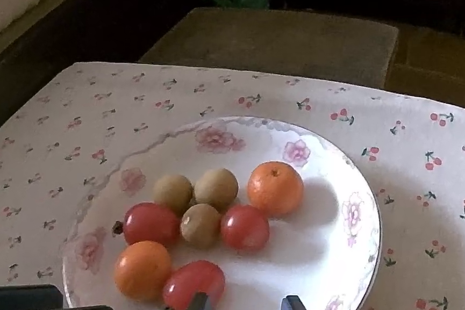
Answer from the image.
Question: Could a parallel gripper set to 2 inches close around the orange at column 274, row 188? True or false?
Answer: True

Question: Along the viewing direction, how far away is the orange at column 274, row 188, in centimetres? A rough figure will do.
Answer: Approximately 24 centimetres.

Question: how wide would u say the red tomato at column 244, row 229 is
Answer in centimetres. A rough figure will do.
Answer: Something like 3 centimetres.

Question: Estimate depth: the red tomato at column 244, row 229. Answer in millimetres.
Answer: It's roughly 228 millimetres from the lens.

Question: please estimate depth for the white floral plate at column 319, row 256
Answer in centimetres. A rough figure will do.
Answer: That's 23 centimetres.

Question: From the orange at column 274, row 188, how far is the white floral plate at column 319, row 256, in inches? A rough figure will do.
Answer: Somewhere around 2 inches.

